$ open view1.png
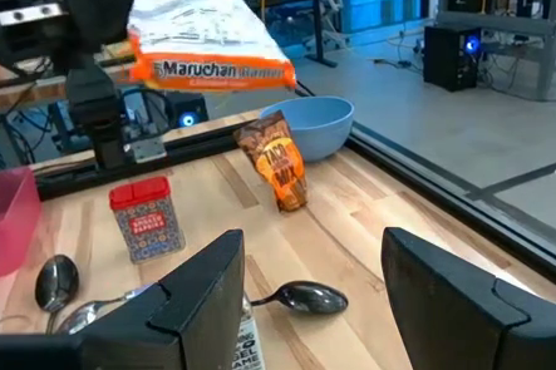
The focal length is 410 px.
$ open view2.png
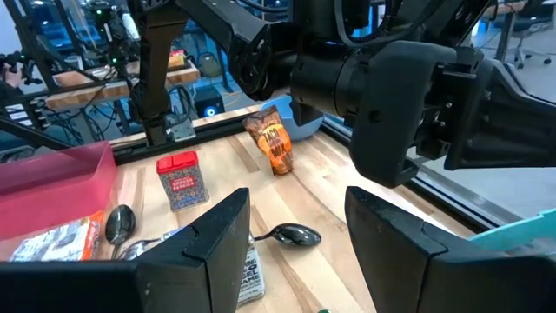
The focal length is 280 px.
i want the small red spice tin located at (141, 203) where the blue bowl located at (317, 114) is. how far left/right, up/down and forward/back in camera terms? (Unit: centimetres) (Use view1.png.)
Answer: Right: 21.2 cm, then up: 13.8 cm, then forward: 25.8 cm.
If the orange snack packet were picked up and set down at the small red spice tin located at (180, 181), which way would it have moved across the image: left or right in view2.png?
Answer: Left.
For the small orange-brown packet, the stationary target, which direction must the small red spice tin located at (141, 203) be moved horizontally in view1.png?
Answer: Right.
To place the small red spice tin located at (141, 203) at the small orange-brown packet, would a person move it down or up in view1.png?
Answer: Up.
